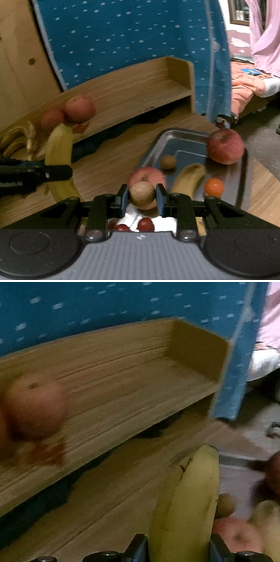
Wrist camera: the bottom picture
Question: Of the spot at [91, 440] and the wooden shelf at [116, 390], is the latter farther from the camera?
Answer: yes

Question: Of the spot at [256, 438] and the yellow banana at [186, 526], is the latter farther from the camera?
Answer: no

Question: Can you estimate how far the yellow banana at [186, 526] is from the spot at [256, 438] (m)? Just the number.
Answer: 1.701

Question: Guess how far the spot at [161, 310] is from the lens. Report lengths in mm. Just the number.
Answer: 432

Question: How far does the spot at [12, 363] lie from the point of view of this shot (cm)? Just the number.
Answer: 27.8

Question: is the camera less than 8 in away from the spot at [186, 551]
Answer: yes

